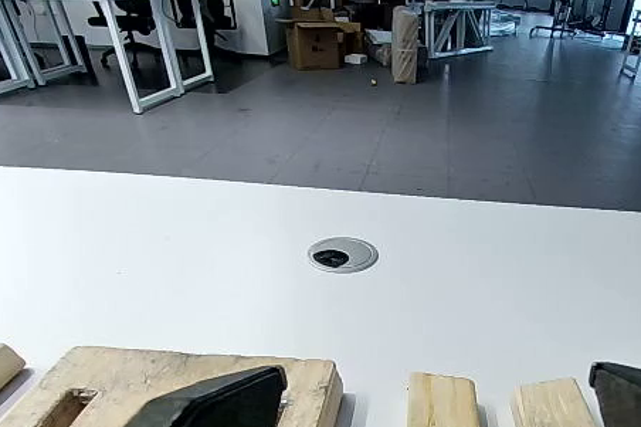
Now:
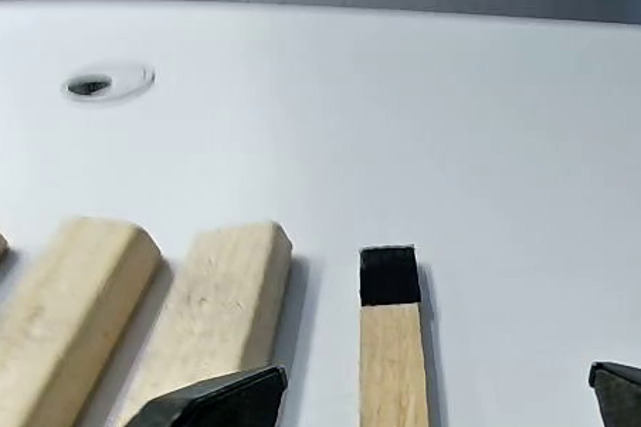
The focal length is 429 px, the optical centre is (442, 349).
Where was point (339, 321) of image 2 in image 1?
out of view
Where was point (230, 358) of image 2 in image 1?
out of view
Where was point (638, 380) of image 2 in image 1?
on the gripper
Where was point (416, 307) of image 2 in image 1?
out of view
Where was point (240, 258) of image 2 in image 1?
[568, 407]
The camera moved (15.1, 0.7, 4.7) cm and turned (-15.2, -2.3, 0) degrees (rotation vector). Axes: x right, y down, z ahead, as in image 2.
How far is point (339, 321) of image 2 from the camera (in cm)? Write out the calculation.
Match in image 1: out of view, so can't triangulate
Estimated depth ~ 18.2 cm
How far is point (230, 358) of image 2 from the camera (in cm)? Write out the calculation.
Match in image 1: out of view, so can't triangulate
Estimated depth ~ 14.5 cm
